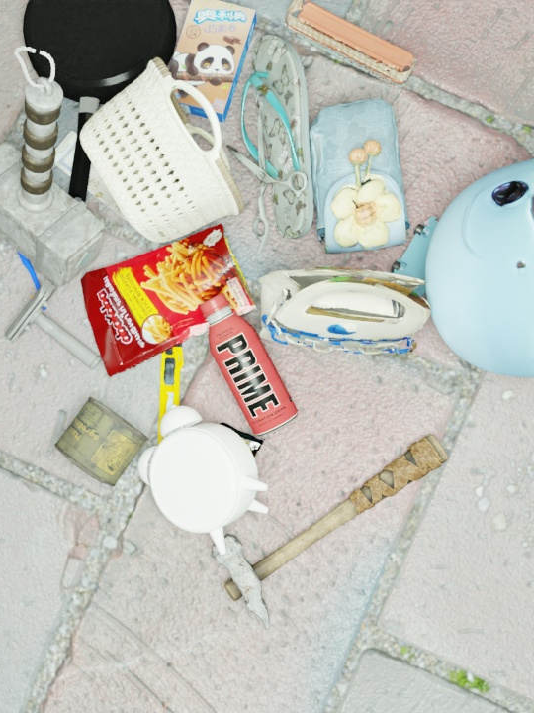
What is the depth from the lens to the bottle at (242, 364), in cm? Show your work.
Opposite edges: (210, 299), (278, 427)
Physical size across the line of sight ≈ 17.8 cm
Apparent size = √((278 - 210)² + (427 - 299)²) = 145 px
Focal length ≈ 910 px
Depth = focal length · physical size / apparent size = 910 · 17.8 / 145 = 111.7 cm
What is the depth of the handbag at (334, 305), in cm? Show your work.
Opposite edges: (258, 305), (431, 314)
Physical size across the line of sight ≈ 20.1 cm
Apparent size = √((431 - 258)² + (314 - 305)²) = 173 px
Depth = focal length · physical size / apparent size = 910 · 20.1 / 173 = 105.7 cm
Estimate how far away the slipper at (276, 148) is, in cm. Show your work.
Opposite edges: (269, 34), (281, 234)
Physical size across the line of sight ≈ 25.2 cm
Apparent size = √((281 - 269)² + (234 - 34)²) = 200 px
Depth = focal length · physical size / apparent size = 910 · 25.2 / 200 = 114.7 cm
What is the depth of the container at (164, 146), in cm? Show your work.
Opposite edges: (142, 72), (237, 214)
Physical size across the line of sight ≈ 20.2 cm
Apparent size = √((237 - 142)² + (214 - 72)²) = 171 px
Depth = focal length · physical size / apparent size = 910 · 20.2 / 171 = 107.5 cm
